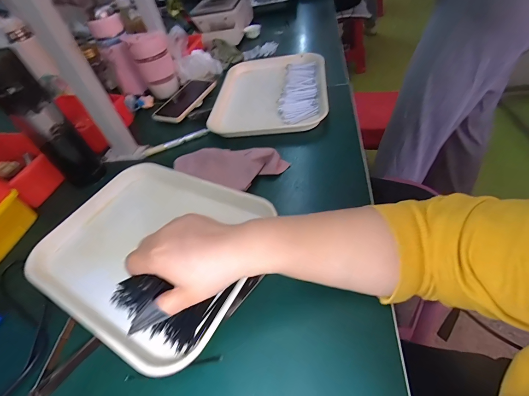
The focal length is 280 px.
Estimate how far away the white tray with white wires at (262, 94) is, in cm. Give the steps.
Opposite edges: (207, 120), (329, 109)
True size ≈ 26.5 cm
Size in pixels = √((329 - 207)² + (120 - 109)²) = 122 px
Distance = focal length × true size / size in pixels = 280 × 26.5 / 122 = 60.8 cm
